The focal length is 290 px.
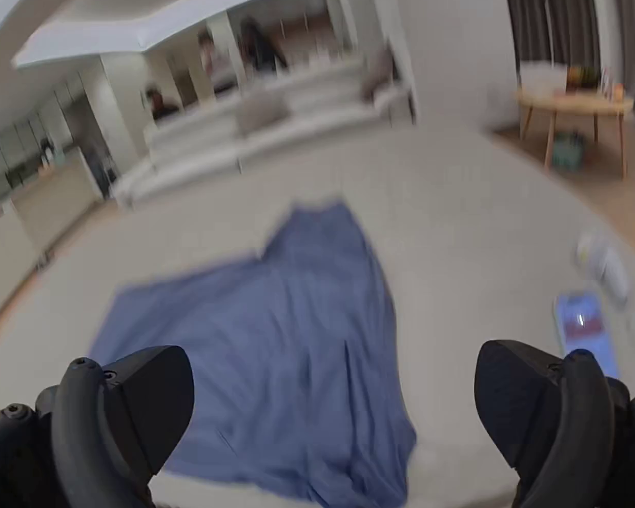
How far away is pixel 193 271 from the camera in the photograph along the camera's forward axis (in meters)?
0.686

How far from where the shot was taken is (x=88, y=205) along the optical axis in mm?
3774

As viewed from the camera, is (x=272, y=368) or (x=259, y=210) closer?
(x=272, y=368)

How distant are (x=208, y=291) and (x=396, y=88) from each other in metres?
1.948

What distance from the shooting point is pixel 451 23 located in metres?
1.296

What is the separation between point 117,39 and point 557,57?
22.022 ft

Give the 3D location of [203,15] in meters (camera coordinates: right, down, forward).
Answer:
(-2.259, -4.420, 3.989)

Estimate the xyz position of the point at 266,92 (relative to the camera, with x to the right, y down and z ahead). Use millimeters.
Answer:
(-450, -1354, 2195)

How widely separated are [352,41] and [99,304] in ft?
13.339

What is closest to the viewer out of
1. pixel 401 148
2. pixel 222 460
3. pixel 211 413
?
pixel 222 460

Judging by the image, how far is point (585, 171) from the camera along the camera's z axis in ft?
4.009

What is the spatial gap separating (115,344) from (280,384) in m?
0.414

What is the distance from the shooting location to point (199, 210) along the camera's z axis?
3.323ft

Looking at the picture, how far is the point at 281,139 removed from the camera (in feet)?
6.658

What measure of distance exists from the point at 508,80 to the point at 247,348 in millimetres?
2209

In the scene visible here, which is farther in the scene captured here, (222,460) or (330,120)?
(330,120)

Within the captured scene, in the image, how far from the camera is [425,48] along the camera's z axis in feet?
4.662

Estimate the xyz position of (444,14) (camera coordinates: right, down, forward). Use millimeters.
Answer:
(787, -1454, 1263)

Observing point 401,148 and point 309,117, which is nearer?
point 401,148

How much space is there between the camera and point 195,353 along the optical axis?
481mm

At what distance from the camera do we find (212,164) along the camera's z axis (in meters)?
2.152

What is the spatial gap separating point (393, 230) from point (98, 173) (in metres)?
5.707

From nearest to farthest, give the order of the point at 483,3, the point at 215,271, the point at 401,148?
the point at 215,271 → the point at 401,148 → the point at 483,3
